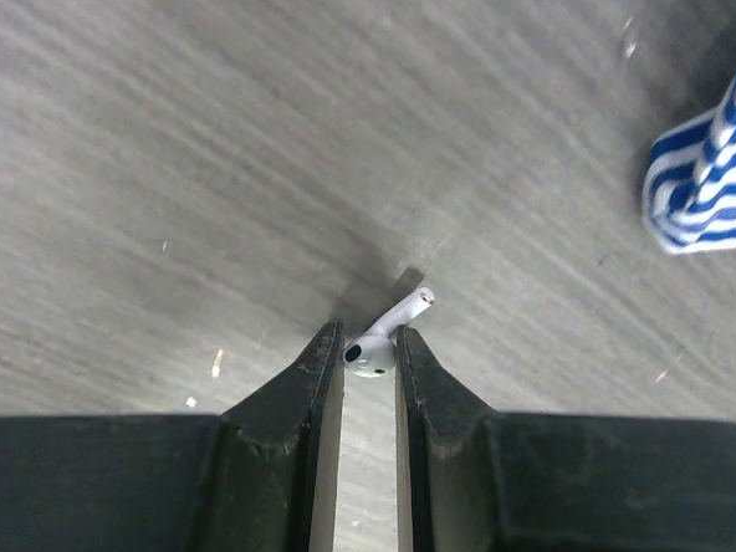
Input: How much larger is the depth of pixel x=591, y=356 than that of pixel x=195, y=261?
A. 2.5 cm
B. 1.6 cm
C. 3.7 cm
D. 1.1 cm
Output: C.
Input: How much larger is the depth of pixel x=267, y=313 than that of pixel x=76, y=56?
A. 2.0 cm
B. 1.1 cm
C. 3.6 cm
Output: C.
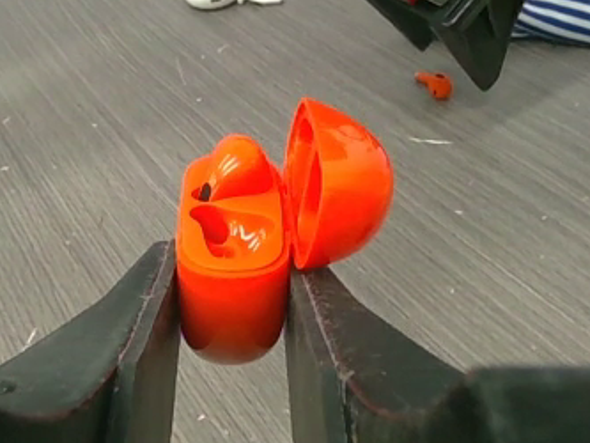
Input: How much larger is the depth of pixel x=84, y=245 than that of pixel x=364, y=209?
A. 15.1 cm
B. 25.8 cm
C. 43.9 cm
D. 8.9 cm
Output: B.
